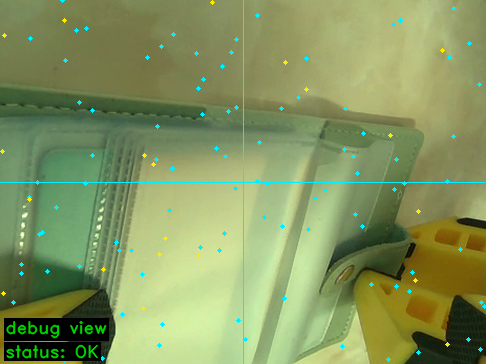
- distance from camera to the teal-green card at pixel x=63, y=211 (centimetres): 8.2
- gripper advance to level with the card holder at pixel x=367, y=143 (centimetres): 6.3
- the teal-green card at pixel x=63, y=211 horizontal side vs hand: left
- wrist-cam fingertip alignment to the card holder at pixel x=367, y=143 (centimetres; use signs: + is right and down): 3.1, -1.5
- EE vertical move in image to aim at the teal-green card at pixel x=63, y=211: up
